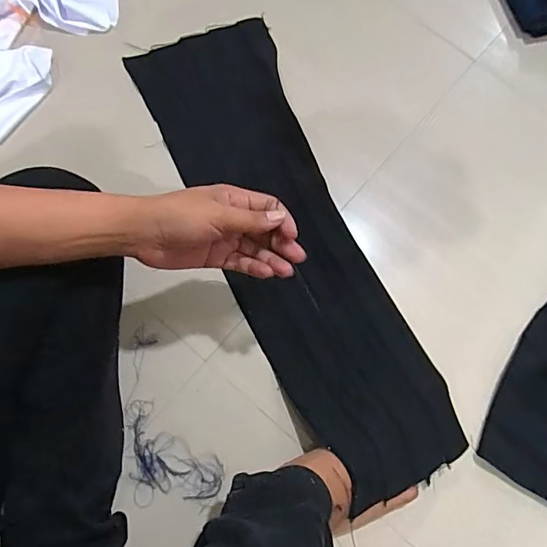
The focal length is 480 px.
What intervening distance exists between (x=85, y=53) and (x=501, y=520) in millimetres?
807

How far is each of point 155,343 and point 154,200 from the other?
212 millimetres

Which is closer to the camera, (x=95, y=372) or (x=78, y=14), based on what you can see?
(x=95, y=372)

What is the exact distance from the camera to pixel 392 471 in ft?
1.716

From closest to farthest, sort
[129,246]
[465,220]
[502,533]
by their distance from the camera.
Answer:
[129,246], [502,533], [465,220]

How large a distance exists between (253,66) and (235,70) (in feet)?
0.088

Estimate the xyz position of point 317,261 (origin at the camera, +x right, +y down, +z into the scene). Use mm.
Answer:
(55, -15, 602)

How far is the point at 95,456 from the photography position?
482 millimetres

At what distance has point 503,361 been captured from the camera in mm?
584

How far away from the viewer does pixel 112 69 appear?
2.232ft

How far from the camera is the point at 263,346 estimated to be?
1.927ft

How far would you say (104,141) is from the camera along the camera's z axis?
2.135 ft

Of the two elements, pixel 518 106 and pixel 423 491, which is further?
pixel 518 106

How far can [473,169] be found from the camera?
0.663 metres

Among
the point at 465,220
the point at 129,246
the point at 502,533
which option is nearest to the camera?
the point at 129,246

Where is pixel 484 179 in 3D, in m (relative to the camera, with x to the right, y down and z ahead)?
(0.291, -0.129, 0.664)

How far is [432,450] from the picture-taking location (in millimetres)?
541

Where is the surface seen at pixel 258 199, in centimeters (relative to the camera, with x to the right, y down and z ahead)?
(-1.4, -7.3, 47.4)

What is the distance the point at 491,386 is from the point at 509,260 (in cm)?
17.1

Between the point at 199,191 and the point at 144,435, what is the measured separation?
0.288 metres

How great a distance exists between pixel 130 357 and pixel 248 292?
0.159 meters

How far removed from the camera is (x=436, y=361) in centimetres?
57.7

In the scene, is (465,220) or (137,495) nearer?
(137,495)
